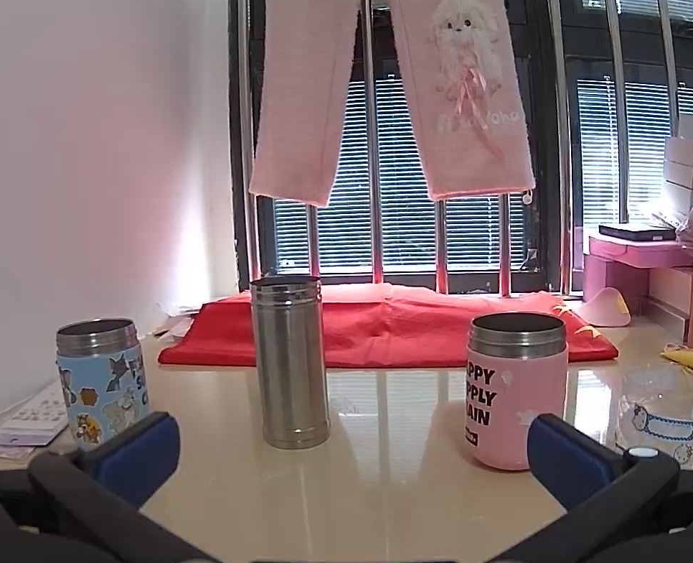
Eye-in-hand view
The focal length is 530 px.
(1) What is the distance between the camera and the point at [178, 123] in millimeters? No need to be exact. Just the number.
Solution: 1059
(2) What is the distance between the camera and the point at [245, 58] in millimeters? No need to be exact. Just the number.
Solution: 1071
(3) What is the distance between the camera and the point at [510, 240] in millimeters? No need to be exact. Just the number.
Solution: 1061
(4) What is the distance between the camera and the point at [168, 123] in millimeters? No need to be exact. Just the number.
Solution: 1015
